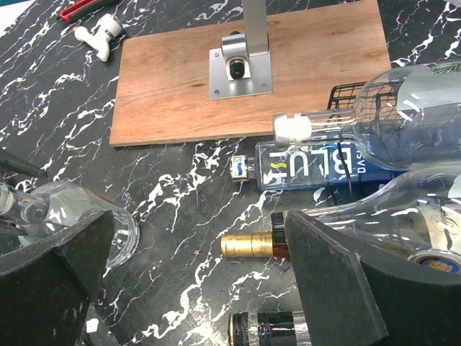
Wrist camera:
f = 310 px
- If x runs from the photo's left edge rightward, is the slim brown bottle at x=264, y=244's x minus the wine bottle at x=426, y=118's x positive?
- No
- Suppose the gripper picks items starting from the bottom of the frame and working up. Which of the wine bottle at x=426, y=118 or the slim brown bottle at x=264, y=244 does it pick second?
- The wine bottle
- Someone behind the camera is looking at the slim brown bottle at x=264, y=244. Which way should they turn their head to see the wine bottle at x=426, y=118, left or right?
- Right
